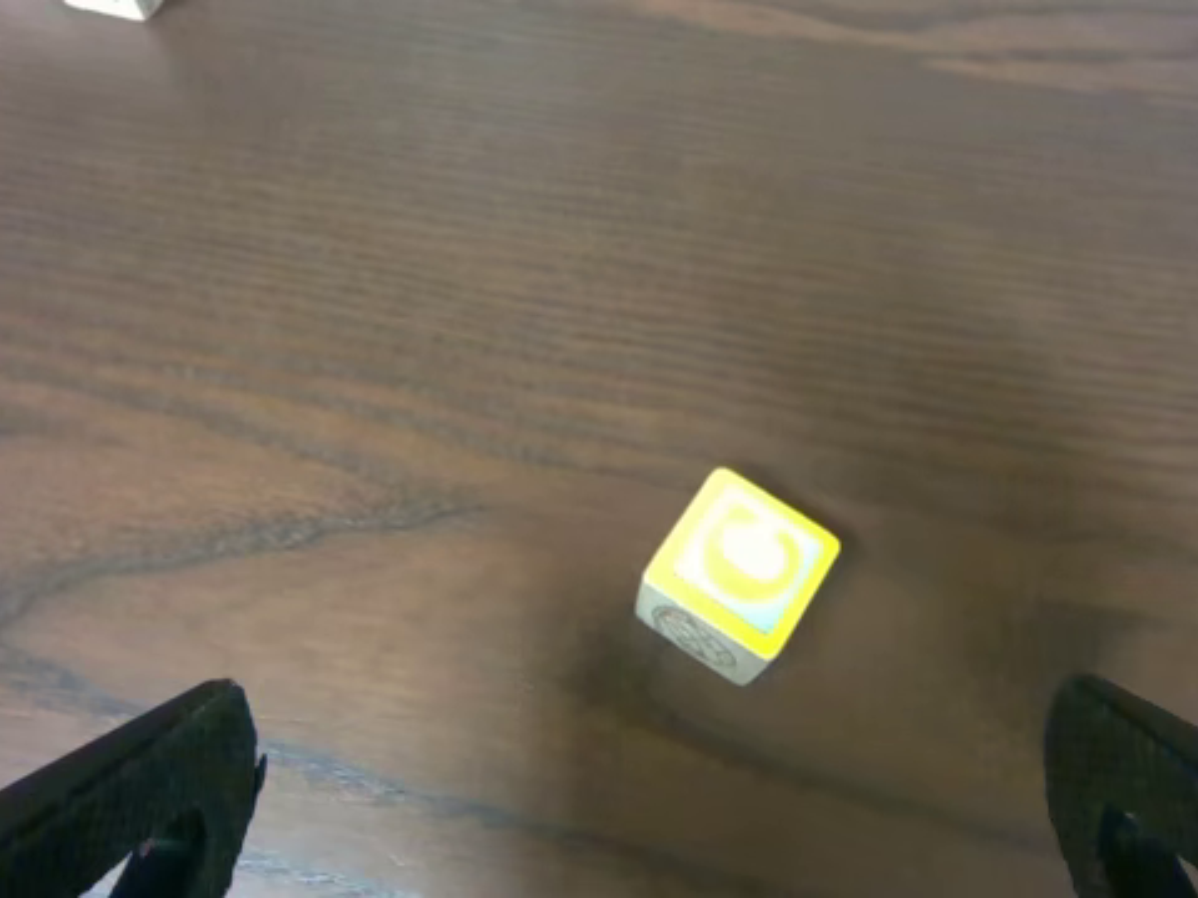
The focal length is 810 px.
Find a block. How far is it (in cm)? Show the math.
Location: (735, 572)
Opposite edges: (686, 653), (780, 503)
Size in pixels = sqrt((780 - 686)^2 + (653 - 503)^2) = 177 px
Actual size ≈ 3.8 cm
Depth = focal length * actual size / size in pixels = 810 * 3.8 / 177 = 17.4 cm
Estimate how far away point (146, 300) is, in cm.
21.1
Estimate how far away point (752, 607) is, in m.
0.156
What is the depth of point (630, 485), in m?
0.198
